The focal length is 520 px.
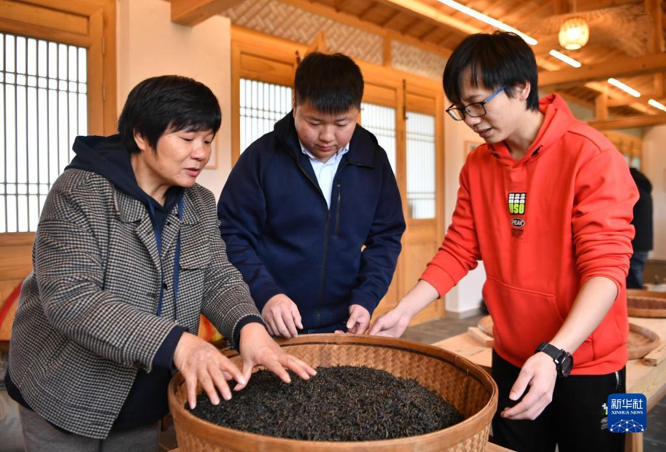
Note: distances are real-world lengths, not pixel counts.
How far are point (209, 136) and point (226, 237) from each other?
1.38ft

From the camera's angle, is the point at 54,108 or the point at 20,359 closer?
the point at 20,359

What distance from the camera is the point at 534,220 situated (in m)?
1.24

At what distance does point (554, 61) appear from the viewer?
7090 millimetres

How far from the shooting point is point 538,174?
124 cm

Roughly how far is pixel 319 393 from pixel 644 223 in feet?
14.8

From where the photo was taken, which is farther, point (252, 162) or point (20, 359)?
point (252, 162)

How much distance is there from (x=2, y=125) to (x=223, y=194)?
83.7 inches

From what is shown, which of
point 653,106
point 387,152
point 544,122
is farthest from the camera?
point 653,106

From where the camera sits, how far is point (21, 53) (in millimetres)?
3000

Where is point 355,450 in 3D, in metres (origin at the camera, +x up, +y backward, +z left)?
(-0.30, -0.70, -0.03)

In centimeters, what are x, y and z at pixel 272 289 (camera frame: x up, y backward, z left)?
(-17, -139, 16)

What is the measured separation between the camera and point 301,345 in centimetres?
127

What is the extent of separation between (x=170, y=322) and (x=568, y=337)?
2.50ft

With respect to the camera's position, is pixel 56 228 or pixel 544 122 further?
pixel 544 122

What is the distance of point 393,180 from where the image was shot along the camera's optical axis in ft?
5.61

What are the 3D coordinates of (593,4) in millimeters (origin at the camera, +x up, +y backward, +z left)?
(2441, -5773, -2875)

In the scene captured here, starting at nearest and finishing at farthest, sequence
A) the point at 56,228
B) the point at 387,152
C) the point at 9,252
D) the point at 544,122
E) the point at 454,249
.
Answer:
the point at 56,228 → the point at 544,122 → the point at 454,249 → the point at 9,252 → the point at 387,152

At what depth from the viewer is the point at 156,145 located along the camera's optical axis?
1.10 metres

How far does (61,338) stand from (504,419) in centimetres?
108

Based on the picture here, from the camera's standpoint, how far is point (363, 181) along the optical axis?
5.24 feet

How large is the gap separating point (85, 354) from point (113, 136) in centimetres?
50

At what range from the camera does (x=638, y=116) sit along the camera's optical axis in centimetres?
836
